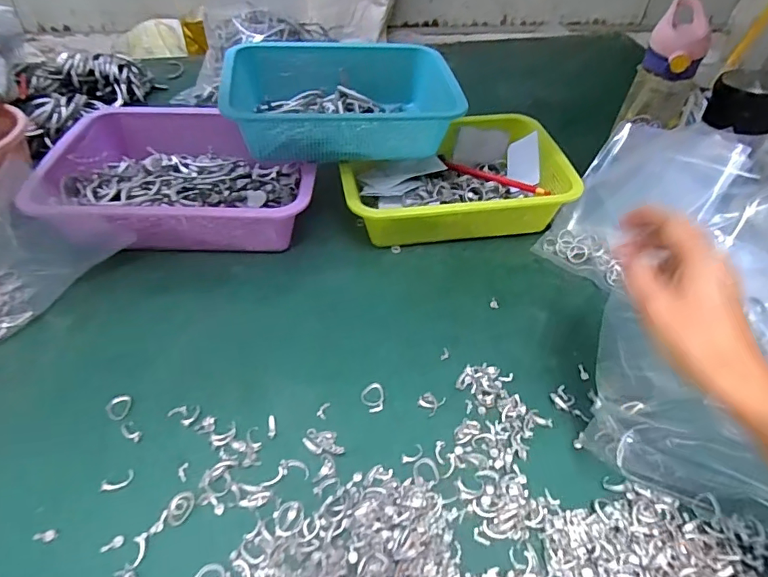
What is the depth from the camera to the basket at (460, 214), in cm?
62.6
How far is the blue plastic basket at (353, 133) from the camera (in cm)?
60.2
